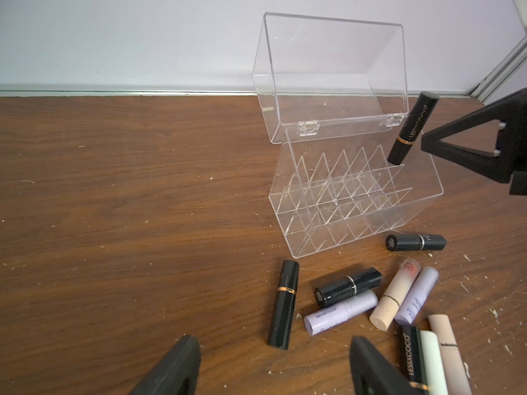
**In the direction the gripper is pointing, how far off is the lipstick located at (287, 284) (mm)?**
107 millimeters.

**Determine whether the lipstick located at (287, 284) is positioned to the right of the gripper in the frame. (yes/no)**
yes

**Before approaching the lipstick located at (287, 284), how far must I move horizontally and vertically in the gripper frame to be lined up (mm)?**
Right 16 millimeters and down 72 millimeters.

